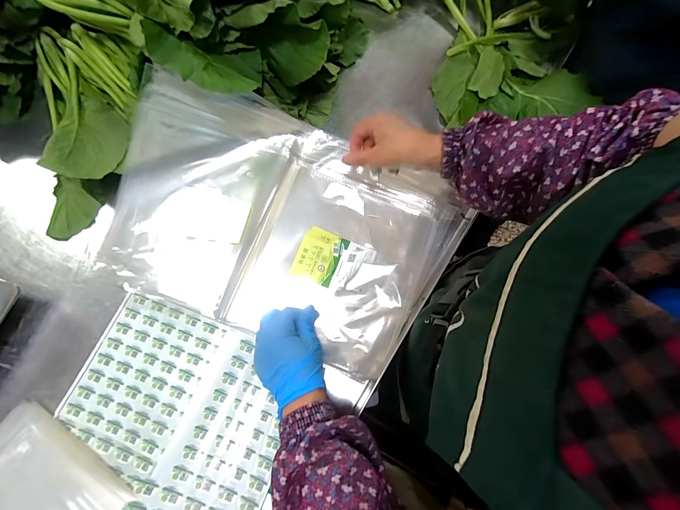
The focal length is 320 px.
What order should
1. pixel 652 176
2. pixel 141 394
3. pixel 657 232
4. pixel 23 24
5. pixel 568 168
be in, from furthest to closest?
pixel 23 24
pixel 141 394
pixel 568 168
pixel 652 176
pixel 657 232

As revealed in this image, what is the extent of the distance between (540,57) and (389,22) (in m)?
0.29

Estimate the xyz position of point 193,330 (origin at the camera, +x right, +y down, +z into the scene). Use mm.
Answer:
(-194, 100, 422)

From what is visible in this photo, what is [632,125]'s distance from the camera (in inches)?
11.72

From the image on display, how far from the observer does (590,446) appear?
13.5cm

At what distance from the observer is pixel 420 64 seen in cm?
57.2

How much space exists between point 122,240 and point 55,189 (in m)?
0.15

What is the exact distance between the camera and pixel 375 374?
15.88 inches

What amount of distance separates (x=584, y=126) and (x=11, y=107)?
2.648ft

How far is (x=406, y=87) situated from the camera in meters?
0.56

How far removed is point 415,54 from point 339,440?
62.2cm

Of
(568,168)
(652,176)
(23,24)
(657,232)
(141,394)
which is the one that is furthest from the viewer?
(23,24)

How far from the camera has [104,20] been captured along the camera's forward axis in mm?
438

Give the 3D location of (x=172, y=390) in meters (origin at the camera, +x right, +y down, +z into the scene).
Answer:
(-0.209, 0.169, 0.398)

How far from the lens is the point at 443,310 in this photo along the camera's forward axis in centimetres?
32.2

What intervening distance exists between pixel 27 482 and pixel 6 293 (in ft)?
0.72

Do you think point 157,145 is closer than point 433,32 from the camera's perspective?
Yes

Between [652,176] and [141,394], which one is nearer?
[652,176]

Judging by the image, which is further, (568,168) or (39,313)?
(39,313)

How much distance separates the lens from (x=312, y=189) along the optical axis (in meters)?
0.48

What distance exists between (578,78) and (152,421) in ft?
2.67

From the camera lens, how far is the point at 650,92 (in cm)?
31.3

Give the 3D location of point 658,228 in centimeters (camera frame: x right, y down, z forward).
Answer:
(14.9, -1.3, 14.9)
